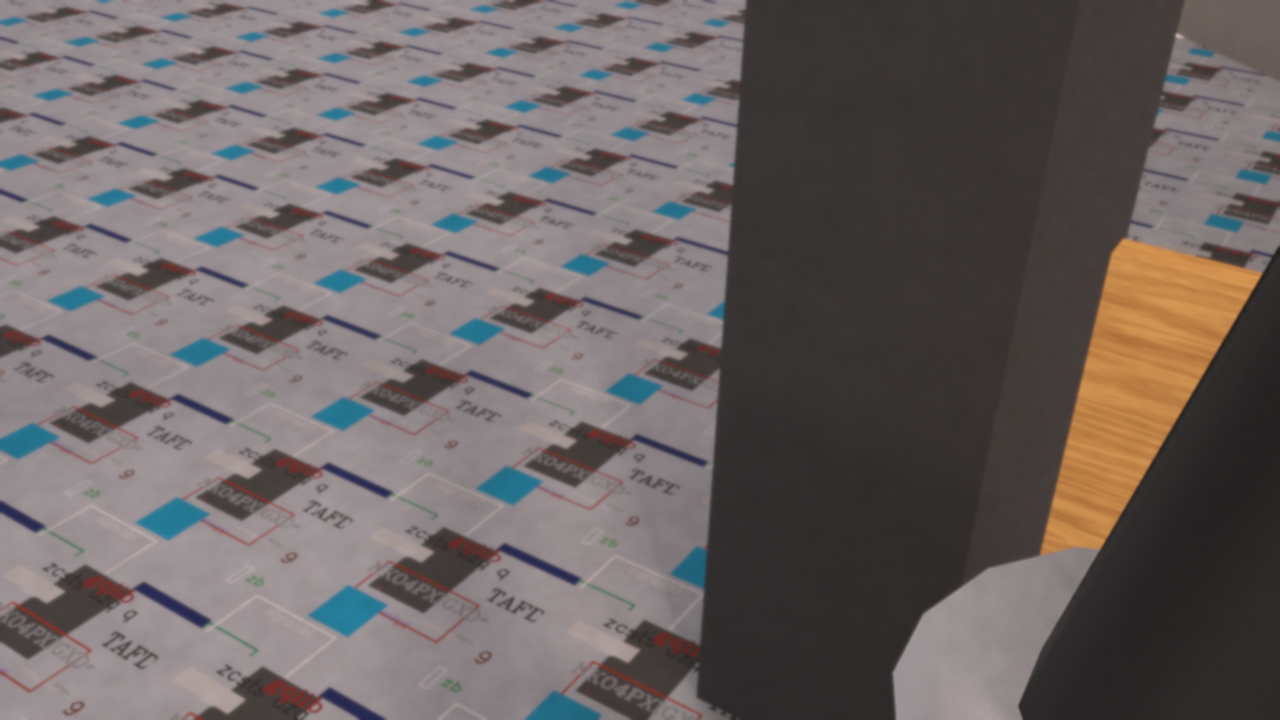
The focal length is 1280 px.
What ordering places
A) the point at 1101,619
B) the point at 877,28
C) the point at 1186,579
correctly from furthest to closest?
the point at 877,28
the point at 1101,619
the point at 1186,579

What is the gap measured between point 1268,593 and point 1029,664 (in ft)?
0.257

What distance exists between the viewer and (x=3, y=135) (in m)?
3.181

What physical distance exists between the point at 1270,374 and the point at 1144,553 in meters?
0.044

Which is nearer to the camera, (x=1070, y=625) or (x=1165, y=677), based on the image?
(x=1165, y=677)

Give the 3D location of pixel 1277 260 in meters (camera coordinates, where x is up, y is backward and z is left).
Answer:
(0.018, -0.228, -0.114)

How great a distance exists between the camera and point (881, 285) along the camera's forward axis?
1.203 metres

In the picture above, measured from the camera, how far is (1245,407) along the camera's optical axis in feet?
0.729

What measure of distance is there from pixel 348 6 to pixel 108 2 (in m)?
0.787

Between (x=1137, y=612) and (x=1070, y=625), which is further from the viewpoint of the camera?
(x=1070, y=625)

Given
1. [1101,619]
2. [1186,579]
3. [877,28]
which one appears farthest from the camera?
[877,28]

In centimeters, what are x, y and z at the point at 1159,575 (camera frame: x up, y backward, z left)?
(-4.0, -23.7, -9.6)

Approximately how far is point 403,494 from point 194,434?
39.0 cm

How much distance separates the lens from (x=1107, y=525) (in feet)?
2.112

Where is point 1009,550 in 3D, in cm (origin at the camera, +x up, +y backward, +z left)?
(-21.9, -147.1, -42.4)

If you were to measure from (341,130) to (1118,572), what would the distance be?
10.542 feet

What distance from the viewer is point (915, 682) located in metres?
0.320

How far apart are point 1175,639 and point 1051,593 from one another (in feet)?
0.231

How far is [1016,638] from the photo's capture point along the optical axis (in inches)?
11.67

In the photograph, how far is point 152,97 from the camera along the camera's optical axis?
345.6 centimetres

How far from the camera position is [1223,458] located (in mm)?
225

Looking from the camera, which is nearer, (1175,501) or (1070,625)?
(1175,501)

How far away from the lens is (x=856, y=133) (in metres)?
1.153
